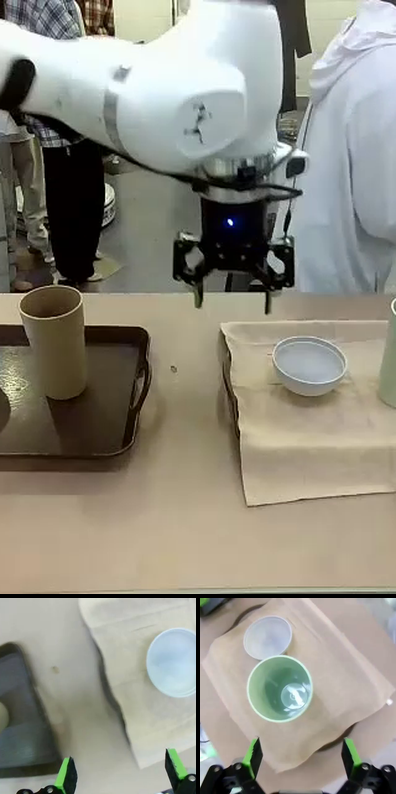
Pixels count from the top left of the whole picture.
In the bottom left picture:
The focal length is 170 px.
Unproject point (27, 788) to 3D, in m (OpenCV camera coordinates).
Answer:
(-0.185, 0.234, 0.378)

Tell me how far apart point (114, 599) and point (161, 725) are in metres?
0.257

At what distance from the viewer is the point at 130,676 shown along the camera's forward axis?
1.014ft

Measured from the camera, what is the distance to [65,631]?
0.298 metres

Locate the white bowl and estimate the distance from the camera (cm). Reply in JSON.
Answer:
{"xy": [179, 662], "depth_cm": 28.8}

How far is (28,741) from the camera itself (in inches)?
13.49

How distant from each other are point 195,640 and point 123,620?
14.0cm

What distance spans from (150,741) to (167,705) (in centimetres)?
7.9

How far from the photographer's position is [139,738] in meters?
0.324

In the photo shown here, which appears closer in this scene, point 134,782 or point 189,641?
point 189,641

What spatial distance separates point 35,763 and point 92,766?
0.418ft

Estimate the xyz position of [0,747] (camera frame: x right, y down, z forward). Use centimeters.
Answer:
(-22.7, 11.8, 34.7)

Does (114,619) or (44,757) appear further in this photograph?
(44,757)

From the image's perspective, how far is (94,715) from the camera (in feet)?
1.099

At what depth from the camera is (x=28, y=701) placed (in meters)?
0.323

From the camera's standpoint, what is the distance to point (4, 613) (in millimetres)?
284

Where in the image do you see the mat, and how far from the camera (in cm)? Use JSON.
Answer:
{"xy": [155, 713], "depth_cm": 32.1}

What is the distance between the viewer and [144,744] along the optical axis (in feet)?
1.073

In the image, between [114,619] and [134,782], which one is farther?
[134,782]
